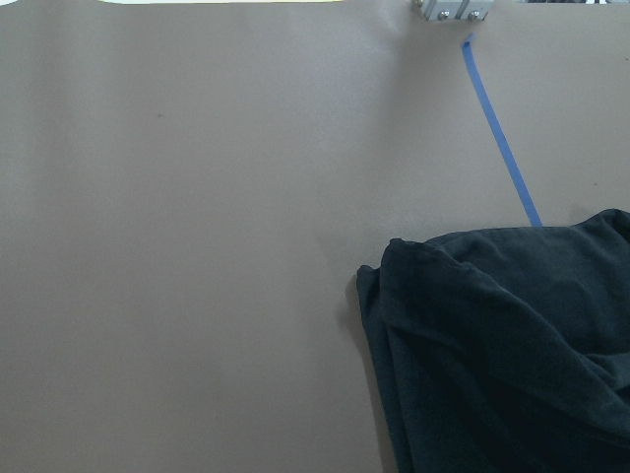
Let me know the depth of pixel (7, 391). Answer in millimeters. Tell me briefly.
I'd estimate 258 mm.
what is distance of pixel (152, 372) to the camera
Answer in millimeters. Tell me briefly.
Its depth is about 275 mm.
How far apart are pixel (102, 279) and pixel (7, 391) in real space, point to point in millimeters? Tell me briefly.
roughly 80 mm
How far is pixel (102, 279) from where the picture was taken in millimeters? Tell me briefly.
291 mm, roughly.
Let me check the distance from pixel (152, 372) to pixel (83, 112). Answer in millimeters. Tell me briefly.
They're about 197 mm apart.
